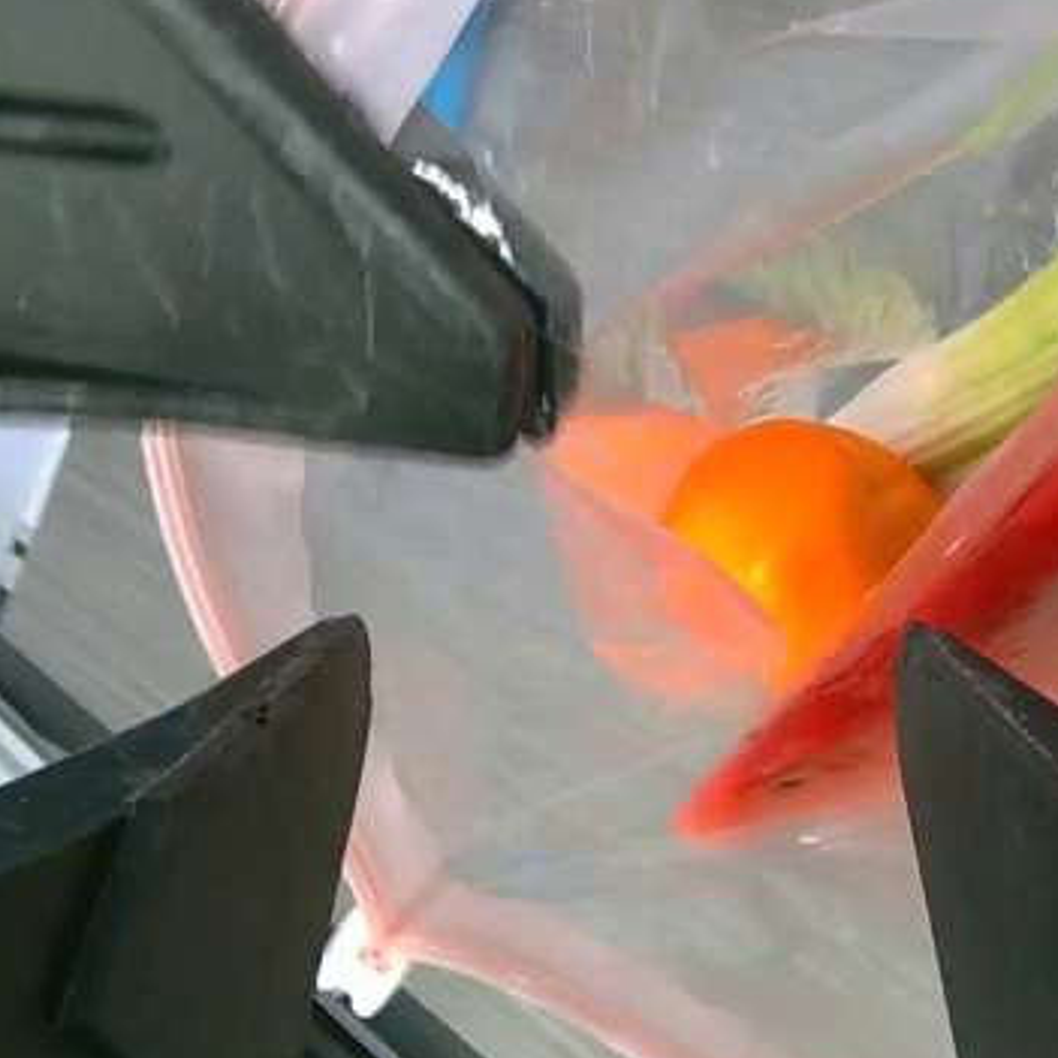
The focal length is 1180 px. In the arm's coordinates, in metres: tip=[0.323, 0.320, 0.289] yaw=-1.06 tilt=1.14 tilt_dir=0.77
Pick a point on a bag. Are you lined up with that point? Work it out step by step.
Bag: at (794, 158)
Going straight down, the gripper lands at: (1050, 713)
Error right in the picture ≈ -0.078 m
Error up in the picture ≈ 0.206 m
Picture right, in the arm's axes = (cos(yaw), sin(yaw)) = (cos(-1.06), sin(-1.06)) = (0.489, -0.872)
Picture up, in the arm's axes = (-sin(yaw), cos(yaw)) = (0.872, 0.489)
Move = error right × picture right + error up × picture up = -0.078 × (0.489, -0.872) + 0.206 × (0.872, 0.489) = (0.141, 0.169) m
Goal = tip + move = (0.323, 0.320) + (0.141, 0.169) = (0.464, 0.489) m
Distance to move = √(0.141² + 0.169²) = 0.220 m
Lined up (within 0.02 m)? 0.220 ≥ 0.02, so no
